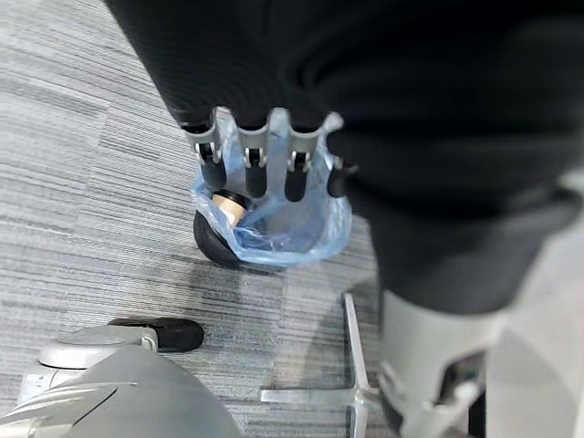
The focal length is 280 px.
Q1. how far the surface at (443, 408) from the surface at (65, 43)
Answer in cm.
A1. About 85.2 cm.

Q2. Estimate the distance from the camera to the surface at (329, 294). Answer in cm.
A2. Roughly 73.3 cm from the viewpoint.

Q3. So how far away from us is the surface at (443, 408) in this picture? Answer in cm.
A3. That's 6.7 cm.

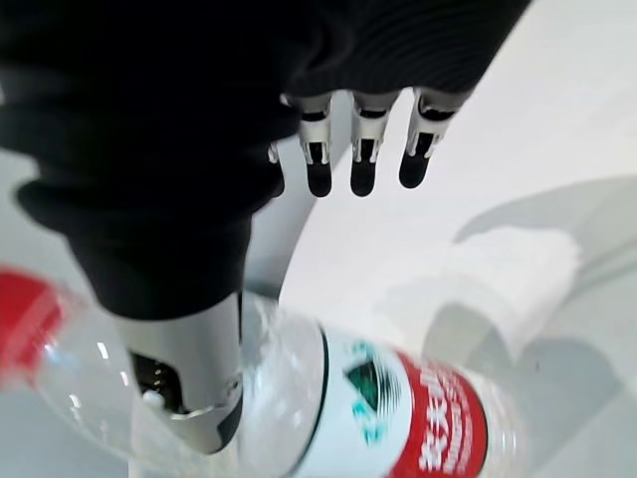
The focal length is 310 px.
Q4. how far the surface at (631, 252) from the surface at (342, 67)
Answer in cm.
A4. About 19.4 cm.

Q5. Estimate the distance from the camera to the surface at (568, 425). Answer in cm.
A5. Roughly 15.2 cm from the viewpoint.

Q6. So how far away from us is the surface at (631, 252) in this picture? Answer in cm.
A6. That's 16.1 cm.

